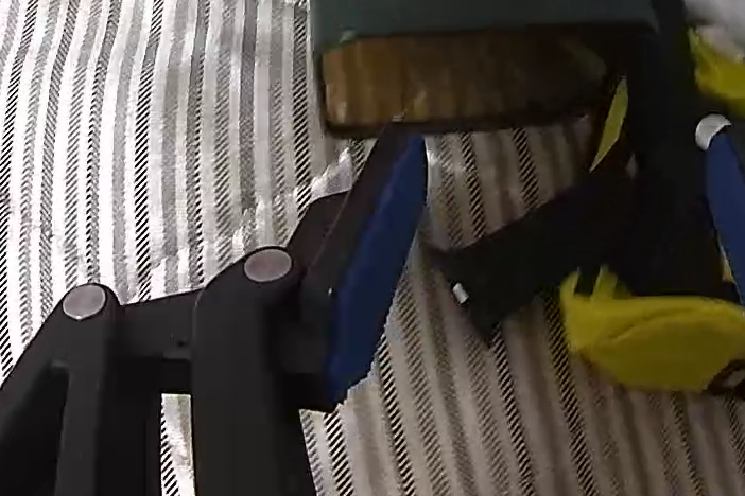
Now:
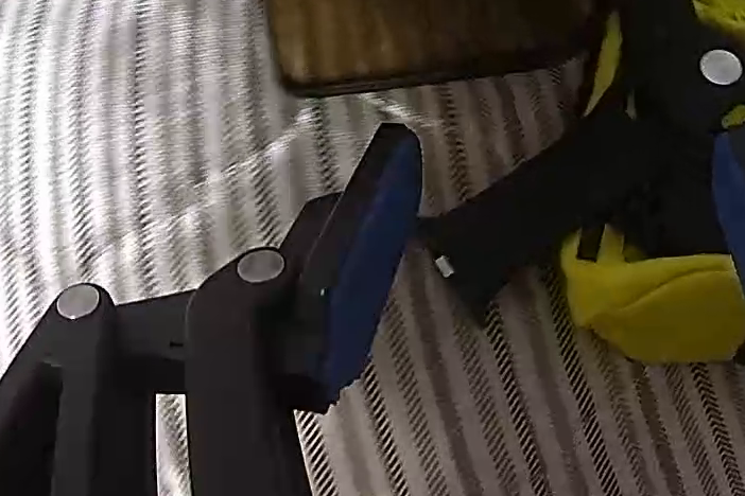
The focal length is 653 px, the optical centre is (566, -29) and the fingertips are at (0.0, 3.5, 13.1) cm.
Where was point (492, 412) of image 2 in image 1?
[492, 421]
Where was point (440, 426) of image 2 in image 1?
[447, 433]
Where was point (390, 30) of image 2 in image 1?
[423, 86]
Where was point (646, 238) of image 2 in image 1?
[637, 279]
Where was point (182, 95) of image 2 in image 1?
[236, 131]
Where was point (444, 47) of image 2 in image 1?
[471, 101]
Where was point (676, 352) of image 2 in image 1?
[657, 380]
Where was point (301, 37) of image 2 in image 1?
[345, 91]
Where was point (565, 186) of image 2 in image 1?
[569, 229]
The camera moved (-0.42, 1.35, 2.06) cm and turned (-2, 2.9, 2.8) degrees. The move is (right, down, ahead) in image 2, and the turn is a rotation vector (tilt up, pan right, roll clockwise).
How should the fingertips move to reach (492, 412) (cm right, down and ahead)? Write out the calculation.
Same point in image 1: (492, 421)
Lens distortion: too large to triangulate
Depth by eye: about 12.3 cm
Right of the camera: about -1.7 cm
Down from the camera: about 10.0 cm
Offset = (right, down, depth) - fingertips = (-1.7, 10.0, 12.3) - (0.0, 3.5, 13.1) = (-1.7, 6.5, -0.8) cm
Would closing now pinch that exact spot? no
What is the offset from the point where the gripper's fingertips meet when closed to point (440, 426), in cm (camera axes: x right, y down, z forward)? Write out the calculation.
Same point in image 1: (447, 433)
Lens distortion: too large to triangulate
Depth by eye: about 11.8 cm
Right of the camera: about -2.8 cm
Down from the camera: about 10.2 cm
Offset = (right, down, depth) - fingertips = (-2.8, 10.2, 11.8) - (0.0, 3.5, 13.1) = (-2.8, 6.7, -1.3) cm
Would closing now pinch that exact spot? no
